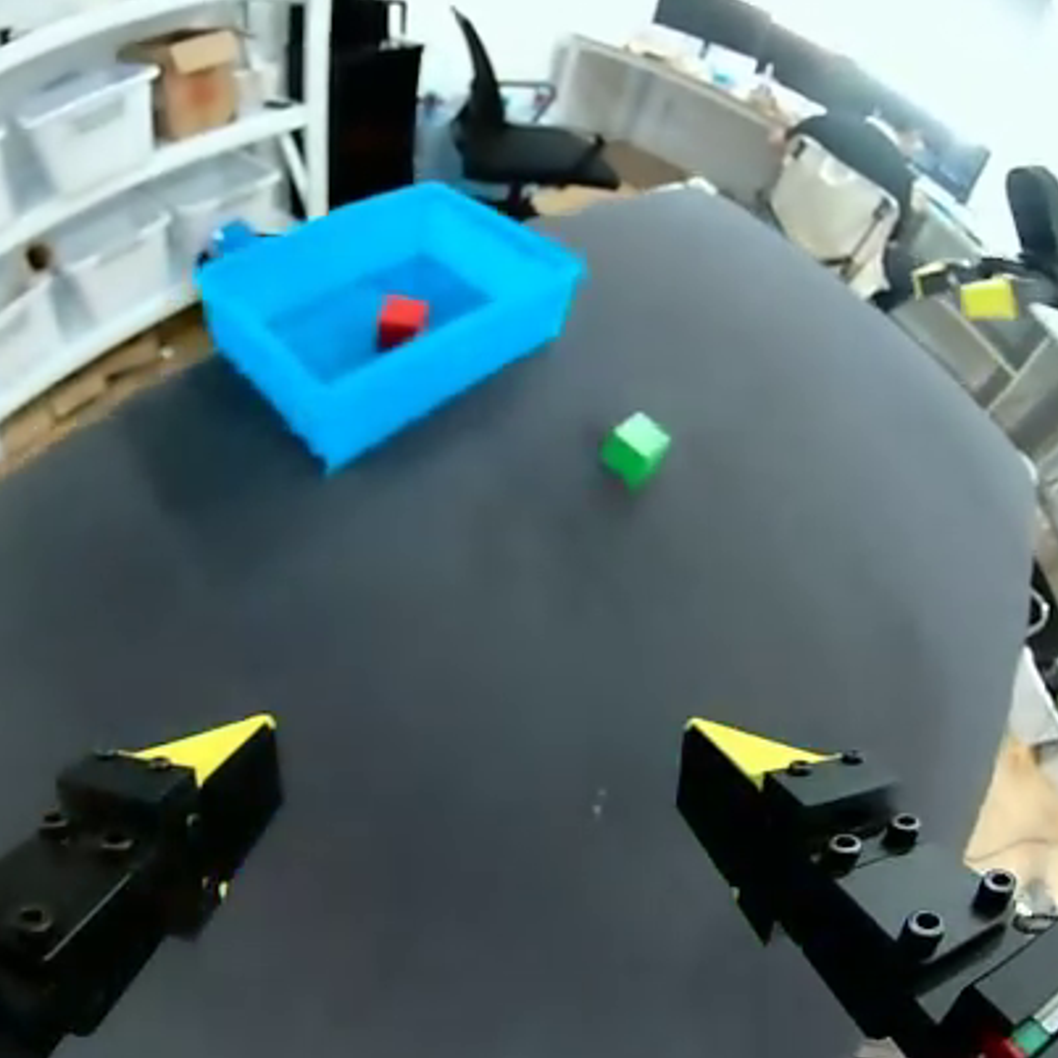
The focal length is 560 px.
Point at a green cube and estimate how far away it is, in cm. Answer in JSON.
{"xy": [640, 443], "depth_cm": 34.1}
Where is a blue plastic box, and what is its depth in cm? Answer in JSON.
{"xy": [293, 301], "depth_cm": 39.4}
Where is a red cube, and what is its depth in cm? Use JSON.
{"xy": [406, 314], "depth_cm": 36.9}
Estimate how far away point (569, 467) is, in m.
0.359
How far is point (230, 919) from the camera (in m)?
0.187
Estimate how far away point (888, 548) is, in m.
0.373
